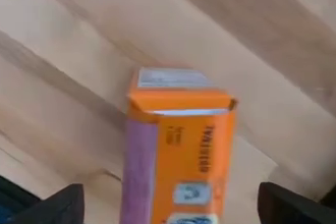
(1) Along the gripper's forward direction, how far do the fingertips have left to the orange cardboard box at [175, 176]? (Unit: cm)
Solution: About 1.7cm.
